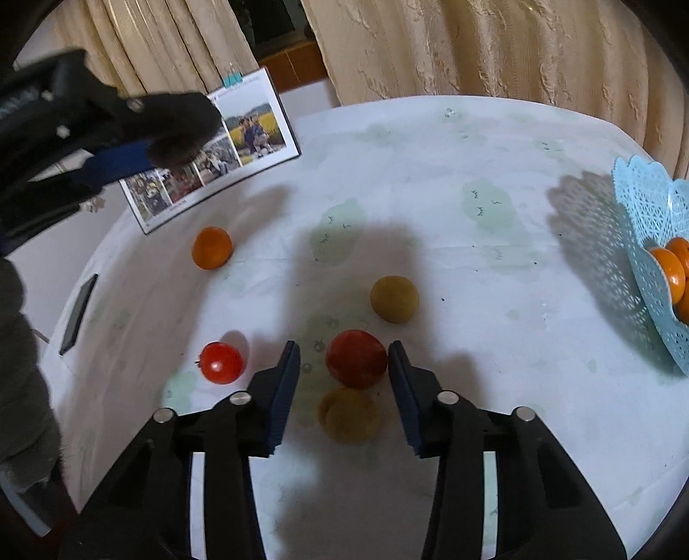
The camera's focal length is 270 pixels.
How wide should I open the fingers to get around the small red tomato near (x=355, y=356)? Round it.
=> Approx. 3 cm.
